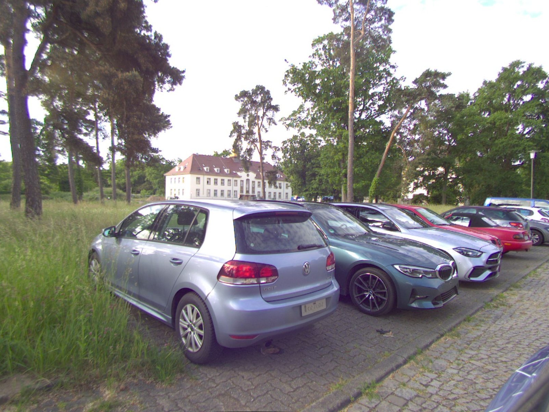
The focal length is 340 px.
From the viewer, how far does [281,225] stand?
12.1 feet

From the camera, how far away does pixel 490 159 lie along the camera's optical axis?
225 feet

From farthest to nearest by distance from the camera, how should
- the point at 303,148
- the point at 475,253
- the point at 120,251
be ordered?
1. the point at 303,148
2. the point at 475,253
3. the point at 120,251

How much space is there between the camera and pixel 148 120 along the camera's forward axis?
332 inches

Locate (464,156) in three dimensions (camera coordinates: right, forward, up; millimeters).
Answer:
(34244, 64035, 8628)

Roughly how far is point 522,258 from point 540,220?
17.8 ft

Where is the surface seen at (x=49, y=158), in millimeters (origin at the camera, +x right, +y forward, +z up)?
(-30387, 44036, 6216)

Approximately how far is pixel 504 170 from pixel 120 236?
74.2 m

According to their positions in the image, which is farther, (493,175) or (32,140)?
(493,175)

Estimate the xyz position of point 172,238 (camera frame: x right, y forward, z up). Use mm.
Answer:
(-1102, 3607, -337)

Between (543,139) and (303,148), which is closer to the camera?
(543,139)

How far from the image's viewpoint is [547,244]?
45.6 ft

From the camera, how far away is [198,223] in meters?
3.41

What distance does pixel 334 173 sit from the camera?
55.2m

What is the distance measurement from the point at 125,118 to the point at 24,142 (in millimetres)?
4584

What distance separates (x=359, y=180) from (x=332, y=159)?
5.10 m

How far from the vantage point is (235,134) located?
5989 cm

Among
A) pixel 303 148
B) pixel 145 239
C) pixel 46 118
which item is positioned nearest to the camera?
pixel 145 239

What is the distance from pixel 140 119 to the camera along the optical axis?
8.09m

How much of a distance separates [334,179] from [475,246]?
48.0 meters

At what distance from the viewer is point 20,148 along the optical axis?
10.0m

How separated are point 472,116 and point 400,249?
58.9 metres
